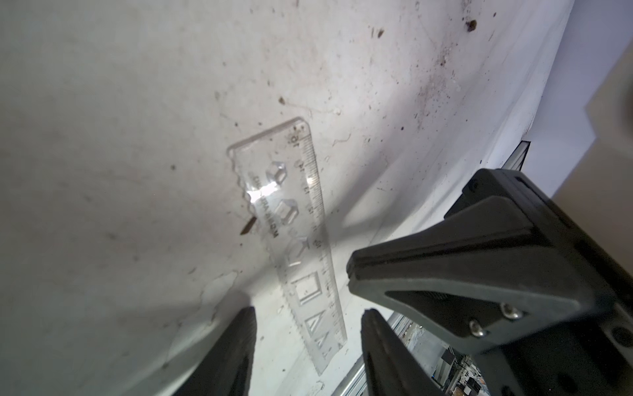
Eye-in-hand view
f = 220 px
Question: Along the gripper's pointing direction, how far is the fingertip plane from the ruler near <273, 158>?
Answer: 1.4 centimeters

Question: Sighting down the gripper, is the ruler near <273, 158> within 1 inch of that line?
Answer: no

